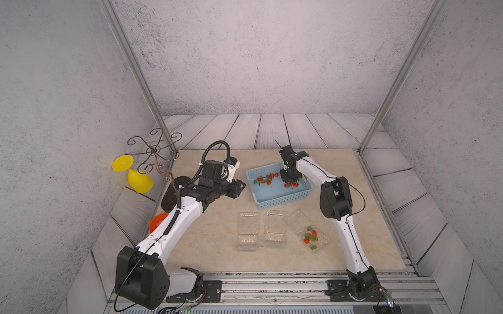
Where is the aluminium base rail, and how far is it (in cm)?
(237, 286), 76.4 cm
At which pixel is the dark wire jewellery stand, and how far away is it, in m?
(154, 149), 0.802 m
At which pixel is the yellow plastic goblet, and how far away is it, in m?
(140, 180), 0.793 m
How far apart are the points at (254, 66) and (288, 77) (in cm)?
16.7
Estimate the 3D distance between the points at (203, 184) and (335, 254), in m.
0.63
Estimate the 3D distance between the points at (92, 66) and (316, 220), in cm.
105.8
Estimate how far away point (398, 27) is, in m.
0.78
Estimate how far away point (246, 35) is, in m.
0.80
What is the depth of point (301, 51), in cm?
84.7
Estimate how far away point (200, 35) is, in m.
0.80
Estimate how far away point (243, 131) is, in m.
1.16
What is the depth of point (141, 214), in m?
0.92
